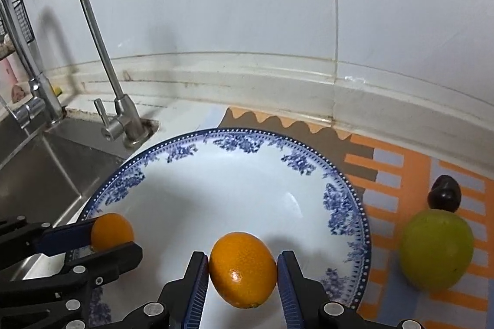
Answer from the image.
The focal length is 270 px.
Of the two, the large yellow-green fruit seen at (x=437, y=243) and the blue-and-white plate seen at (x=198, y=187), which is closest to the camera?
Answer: That would be the large yellow-green fruit.
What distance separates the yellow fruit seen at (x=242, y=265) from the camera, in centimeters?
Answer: About 11 centimeters.
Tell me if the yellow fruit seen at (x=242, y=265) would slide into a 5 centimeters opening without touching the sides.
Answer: yes
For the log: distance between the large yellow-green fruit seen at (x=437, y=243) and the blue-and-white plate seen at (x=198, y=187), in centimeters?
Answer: Roughly 17 centimeters in a straight line.
